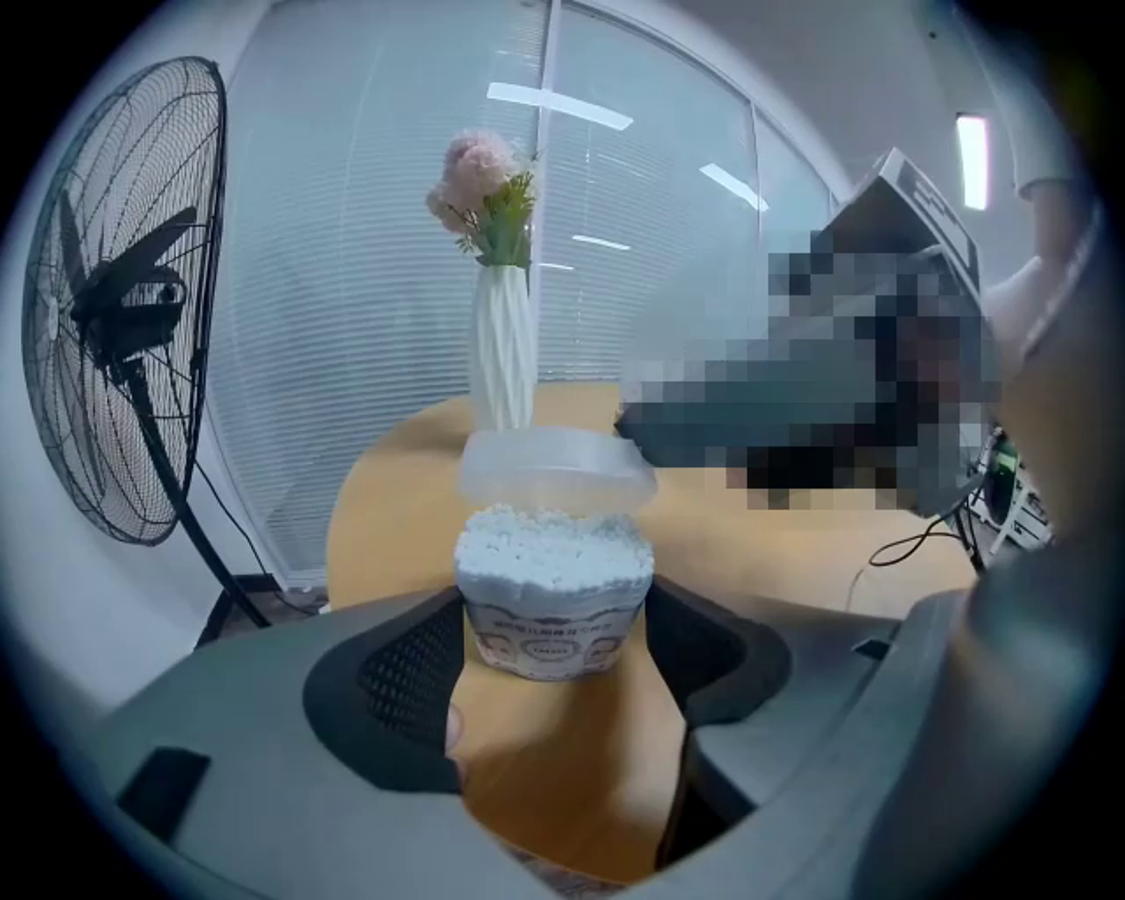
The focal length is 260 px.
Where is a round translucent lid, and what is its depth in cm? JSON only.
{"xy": [554, 473], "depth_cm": 8.3}
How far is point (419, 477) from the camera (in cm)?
26.3
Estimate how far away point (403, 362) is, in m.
0.67
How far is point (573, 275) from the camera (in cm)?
74.1
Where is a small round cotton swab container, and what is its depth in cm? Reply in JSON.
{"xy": [554, 596], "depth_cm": 7.4}
